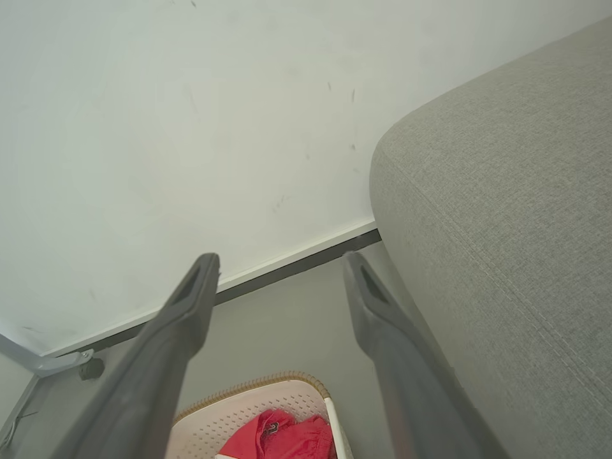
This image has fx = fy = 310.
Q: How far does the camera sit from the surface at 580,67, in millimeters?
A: 341 millimeters
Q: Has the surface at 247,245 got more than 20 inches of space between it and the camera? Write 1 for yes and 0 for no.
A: 1
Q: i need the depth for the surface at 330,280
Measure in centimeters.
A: 76.2 centimeters
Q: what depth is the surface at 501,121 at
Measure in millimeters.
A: 339 millimeters
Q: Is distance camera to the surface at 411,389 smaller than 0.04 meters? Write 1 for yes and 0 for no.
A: 0
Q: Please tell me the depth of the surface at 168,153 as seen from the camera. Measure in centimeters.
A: 62.3 centimeters
